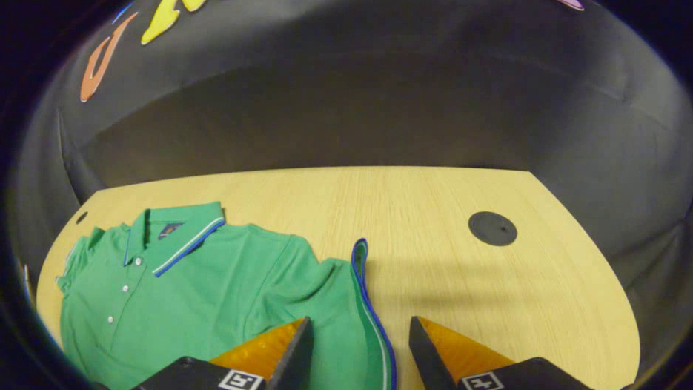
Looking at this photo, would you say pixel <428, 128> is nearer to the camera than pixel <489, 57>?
no
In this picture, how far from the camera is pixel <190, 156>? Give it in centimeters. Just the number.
38.7
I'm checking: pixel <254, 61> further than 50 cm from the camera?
no
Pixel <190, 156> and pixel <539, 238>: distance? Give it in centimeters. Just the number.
59.5
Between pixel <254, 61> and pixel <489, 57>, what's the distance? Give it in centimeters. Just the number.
30.0
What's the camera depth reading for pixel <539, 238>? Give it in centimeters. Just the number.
22.6
